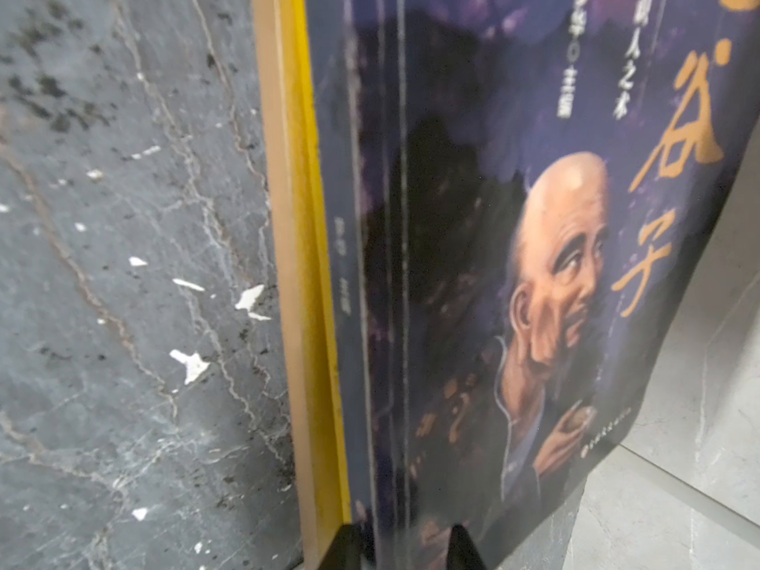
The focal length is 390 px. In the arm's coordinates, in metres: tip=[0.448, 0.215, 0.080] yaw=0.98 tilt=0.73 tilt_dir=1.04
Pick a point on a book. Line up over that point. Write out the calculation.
Book: at (528, 114)
Going straight down, the gripper lands at: (405, 535)
Offset right in the image ≈ 0.028 m
Offset up in the image ≈ 0.087 m
Image right, in the arm's axes = (cos(yaw), sin(yaw)) = (cos(0.98), sin(0.98)) = (0.557, 0.830)
Image up, in the arm's axes = (-sin(yaw), cos(yaw)) = (-0.830, 0.557)
Move = offset right × image right + offset up × image up = 0.028 × (0.557, 0.830) + 0.087 × (-0.830, 0.557) = (-0.057, 0.072) m
New position = tip + move = (0.448, 0.215) + (-0.057, 0.072) = (0.391, 0.287) m
Distance to move = √((-0.057)² + 0.072²) = 0.092 m
Already lined up (within 0.02 m)? 0.092 ≥ 0.02, so no
